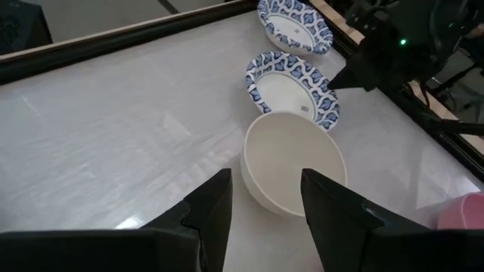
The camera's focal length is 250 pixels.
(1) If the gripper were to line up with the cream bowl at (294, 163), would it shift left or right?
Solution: Right
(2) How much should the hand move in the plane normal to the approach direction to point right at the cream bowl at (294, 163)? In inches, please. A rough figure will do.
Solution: Right 3 in; down 5 in
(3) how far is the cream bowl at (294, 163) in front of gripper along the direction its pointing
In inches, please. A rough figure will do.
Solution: ~11 in
